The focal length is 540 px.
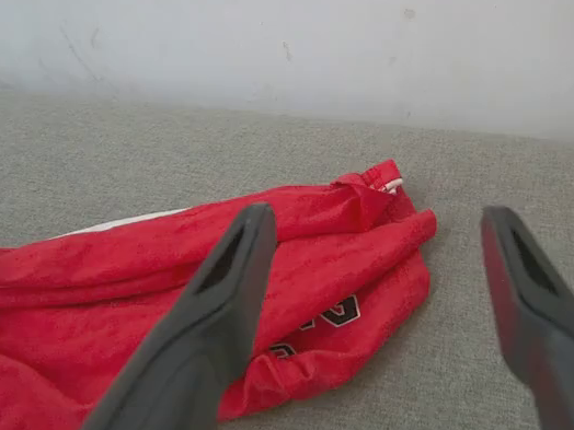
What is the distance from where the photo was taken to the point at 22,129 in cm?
48.4

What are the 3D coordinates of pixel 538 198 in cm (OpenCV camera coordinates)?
(15.8, -0.9, 32.2)

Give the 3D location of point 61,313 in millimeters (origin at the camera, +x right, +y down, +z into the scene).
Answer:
(-108, 47, 291)

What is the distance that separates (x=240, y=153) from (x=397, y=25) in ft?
0.601

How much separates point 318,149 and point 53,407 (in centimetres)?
22.9

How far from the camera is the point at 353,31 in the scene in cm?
47.6

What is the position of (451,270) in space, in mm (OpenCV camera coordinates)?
(90, 31, 289)

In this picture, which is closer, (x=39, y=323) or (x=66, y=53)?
(x=39, y=323)

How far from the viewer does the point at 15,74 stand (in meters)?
0.704

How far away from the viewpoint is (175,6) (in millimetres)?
533

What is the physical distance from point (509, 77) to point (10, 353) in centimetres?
40.7

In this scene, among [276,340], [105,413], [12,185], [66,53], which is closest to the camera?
[105,413]

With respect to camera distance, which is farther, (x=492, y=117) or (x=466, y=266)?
(x=492, y=117)

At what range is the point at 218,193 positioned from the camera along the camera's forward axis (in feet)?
1.225

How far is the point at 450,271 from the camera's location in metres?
0.288

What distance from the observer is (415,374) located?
9.87 inches

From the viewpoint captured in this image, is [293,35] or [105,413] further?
[293,35]

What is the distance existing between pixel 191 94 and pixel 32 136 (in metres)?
0.183

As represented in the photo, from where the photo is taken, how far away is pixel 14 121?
1.639 feet

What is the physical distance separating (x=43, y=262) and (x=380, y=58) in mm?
326

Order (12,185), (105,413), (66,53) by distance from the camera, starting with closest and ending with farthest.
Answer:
(105,413)
(12,185)
(66,53)

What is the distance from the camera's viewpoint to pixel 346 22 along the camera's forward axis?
0.472 m

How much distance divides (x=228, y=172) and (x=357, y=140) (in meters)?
0.097
